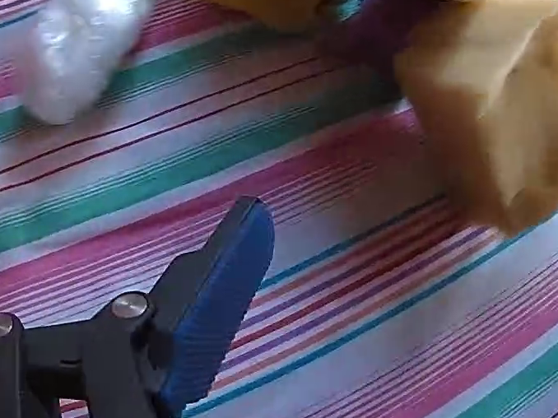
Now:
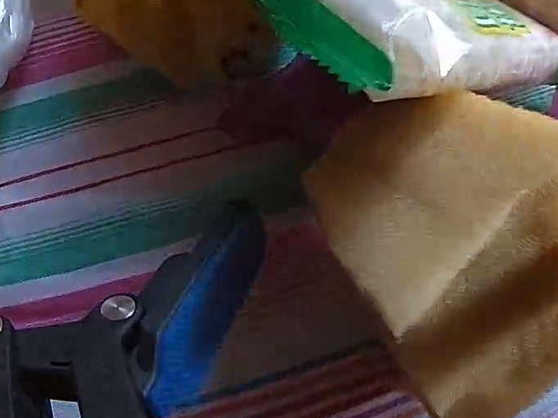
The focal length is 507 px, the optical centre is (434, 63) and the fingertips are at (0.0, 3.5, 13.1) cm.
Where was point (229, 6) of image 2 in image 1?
out of view
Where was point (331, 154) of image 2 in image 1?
[409, 45]
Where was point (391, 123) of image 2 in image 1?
[447, 17]
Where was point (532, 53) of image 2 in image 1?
out of view
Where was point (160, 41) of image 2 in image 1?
out of view
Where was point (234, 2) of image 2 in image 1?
out of view
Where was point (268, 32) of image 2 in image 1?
out of view
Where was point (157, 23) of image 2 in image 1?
out of view
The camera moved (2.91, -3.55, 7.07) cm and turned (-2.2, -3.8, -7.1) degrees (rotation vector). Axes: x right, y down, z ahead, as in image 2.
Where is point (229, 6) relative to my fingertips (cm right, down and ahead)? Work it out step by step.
Match in image 1: out of view, so can't triangulate
Estimated depth ≈ 12.4 cm
Right of the camera ≈ -5.4 cm
Down from the camera ≈ -1.5 cm
Offset = (right, down, depth) - fingertips = (-5.4, -1.5, 12.4) - (0.0, 3.5, 13.1) = (-5.4, -5.0, -0.7) cm
Between the fingers? no
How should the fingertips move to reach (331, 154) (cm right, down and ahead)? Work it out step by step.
Match in image 1: (409, 45)
Lens distortion: small
With the camera's turn undone = (409, 45) rotated by (2.2, 3.8, 7.1) degrees = (446, 25)
Disparity in y = 25 - 154 = -129 px
Pixels from centre = 25 - 63 = -38 px
Depth = (focal length * move down - pixels from centre * move ahead) / disparity = (507 * (-3.55) - (-38) * 7.07) / (-129) = (-1799.85 - (-268.66)) / (-129) = -1531.19 / (-129) = 11.9 cm
Right of the camera = (x - centre x) * depth / focal length = (331 - 434) * 11.9 / 507 = -2.4 cm
Down from the camera = (y - centre y) * depth / focal length = (154 - 63) * 11.9 / 507 = 2.1 cm
Offset = (right, down, depth) - fingertips = (-2.4, 2.1, 11.9) - (0.0, 3.5, 13.1) = (-2.4, -1.4, -1.2) cm
Between the fingers? maybe
